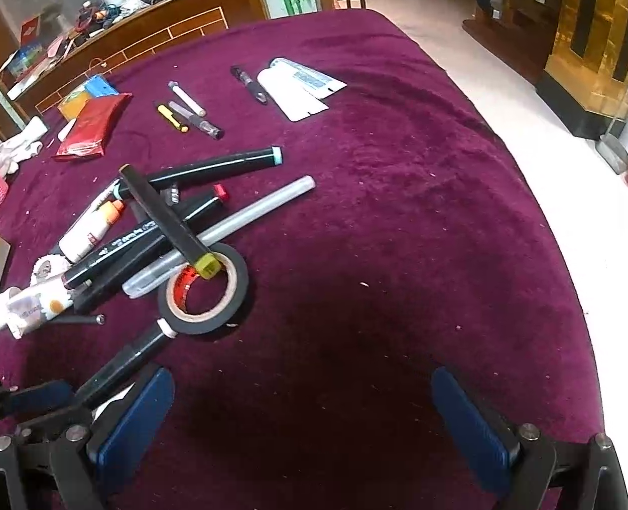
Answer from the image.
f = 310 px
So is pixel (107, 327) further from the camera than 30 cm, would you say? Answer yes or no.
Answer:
No
